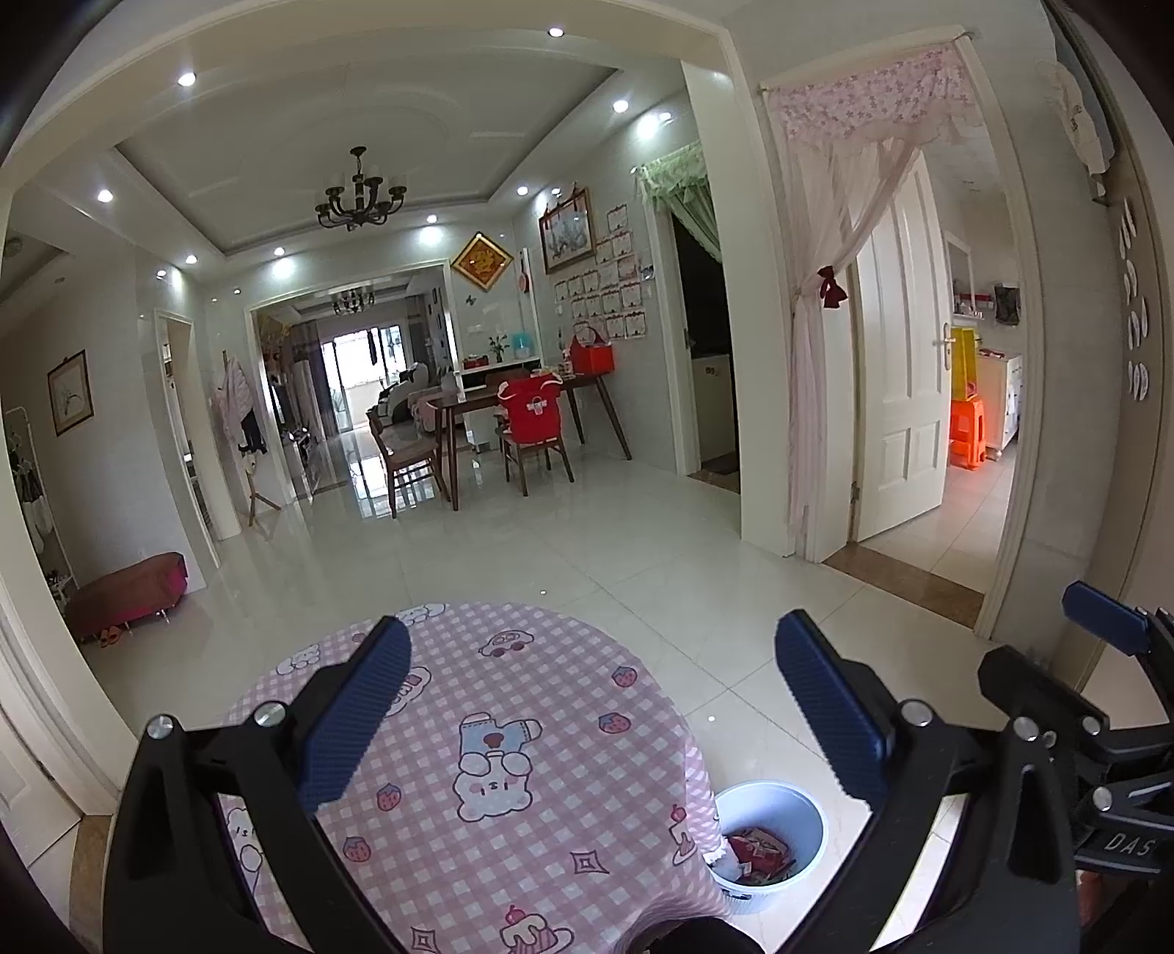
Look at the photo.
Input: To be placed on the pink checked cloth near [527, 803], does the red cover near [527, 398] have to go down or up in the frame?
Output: Down.
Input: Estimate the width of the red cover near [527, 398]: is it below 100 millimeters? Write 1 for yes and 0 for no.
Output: 0
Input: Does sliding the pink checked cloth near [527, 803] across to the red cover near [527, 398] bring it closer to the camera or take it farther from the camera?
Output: Farther.
